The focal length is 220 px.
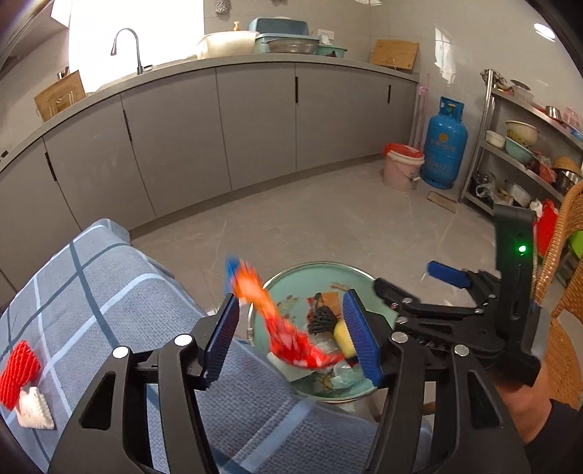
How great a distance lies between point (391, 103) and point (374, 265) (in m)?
1.295

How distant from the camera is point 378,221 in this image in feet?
3.577

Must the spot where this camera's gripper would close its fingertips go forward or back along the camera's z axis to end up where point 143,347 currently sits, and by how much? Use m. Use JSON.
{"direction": "forward", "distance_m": 0.022}

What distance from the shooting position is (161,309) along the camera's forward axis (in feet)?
0.608

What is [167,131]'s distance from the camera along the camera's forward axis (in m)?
0.797

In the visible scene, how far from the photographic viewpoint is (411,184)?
49.25 inches

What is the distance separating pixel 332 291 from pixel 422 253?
75.3cm

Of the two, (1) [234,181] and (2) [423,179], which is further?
(2) [423,179]

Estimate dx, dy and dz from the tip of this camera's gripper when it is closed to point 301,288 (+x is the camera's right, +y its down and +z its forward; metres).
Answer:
(0.021, 0.049, 0.252)

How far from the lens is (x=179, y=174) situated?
3.108 ft

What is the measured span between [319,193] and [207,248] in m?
0.693

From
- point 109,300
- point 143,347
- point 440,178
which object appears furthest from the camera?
point 440,178

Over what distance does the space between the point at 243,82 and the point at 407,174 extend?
3.439ft

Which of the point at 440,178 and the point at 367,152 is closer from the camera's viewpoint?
the point at 440,178

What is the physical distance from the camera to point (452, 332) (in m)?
0.101

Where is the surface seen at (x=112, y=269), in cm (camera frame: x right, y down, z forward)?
(-22.4, 3.9, 21.9)

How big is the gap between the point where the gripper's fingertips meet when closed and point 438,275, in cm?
19.1

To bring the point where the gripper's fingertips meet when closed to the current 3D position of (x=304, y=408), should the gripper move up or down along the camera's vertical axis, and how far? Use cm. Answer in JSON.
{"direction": "down", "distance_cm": 8.4}

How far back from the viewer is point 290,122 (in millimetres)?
1085

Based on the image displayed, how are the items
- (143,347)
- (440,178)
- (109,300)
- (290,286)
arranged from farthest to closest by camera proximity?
(440,178) → (290,286) → (109,300) → (143,347)

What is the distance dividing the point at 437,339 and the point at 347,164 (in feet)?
5.133

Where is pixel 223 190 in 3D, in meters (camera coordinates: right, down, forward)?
(-0.346, -0.256, 1.136)

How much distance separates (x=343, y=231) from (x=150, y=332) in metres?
0.958

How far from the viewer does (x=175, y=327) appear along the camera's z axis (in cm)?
17.2

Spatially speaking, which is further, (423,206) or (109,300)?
(423,206)

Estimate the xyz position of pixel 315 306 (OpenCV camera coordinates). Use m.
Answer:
(0.047, 0.117, 0.381)

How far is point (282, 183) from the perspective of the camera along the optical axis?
1321mm
